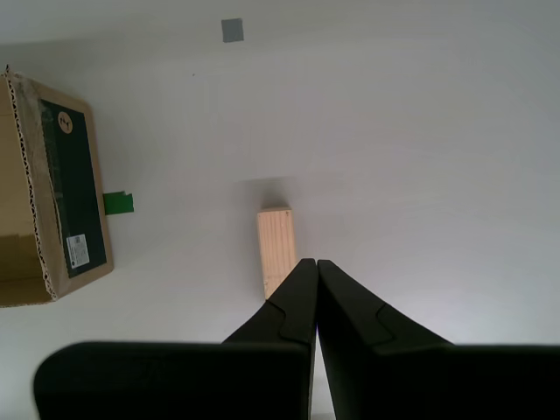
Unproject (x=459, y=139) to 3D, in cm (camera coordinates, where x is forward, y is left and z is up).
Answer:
(40.2, -20.3, 8.6)

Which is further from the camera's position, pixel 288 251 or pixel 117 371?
pixel 288 251

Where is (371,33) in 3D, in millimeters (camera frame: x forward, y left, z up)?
(390, -96, 205)

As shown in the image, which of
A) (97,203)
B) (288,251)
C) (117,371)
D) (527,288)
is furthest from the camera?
(527,288)

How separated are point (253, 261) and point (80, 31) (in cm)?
33.0

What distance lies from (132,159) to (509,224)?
45.7 cm

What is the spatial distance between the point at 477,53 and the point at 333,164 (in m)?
0.209

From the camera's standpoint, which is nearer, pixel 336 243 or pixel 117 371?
pixel 117 371

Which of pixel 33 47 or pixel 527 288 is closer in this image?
pixel 33 47

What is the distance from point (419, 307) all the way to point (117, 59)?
464 millimetres

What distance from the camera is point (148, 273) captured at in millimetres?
411

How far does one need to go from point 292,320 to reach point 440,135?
39.6 centimetres

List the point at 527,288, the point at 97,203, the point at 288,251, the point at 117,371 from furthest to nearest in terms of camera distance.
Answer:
the point at 527,288, the point at 97,203, the point at 288,251, the point at 117,371

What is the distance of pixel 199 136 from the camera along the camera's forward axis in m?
0.397

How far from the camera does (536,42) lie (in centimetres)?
39.3

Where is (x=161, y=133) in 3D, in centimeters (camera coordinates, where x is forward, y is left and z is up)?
(39.7, 14.7, 9.2)

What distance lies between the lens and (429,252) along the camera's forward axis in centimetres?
41.5

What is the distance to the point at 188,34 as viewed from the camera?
38.6 centimetres

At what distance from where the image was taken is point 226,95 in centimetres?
39.3

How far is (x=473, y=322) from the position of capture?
42.2 cm

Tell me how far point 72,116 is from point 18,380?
335 mm

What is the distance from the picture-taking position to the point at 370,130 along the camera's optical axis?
40.1 cm

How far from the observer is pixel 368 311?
2.79 inches
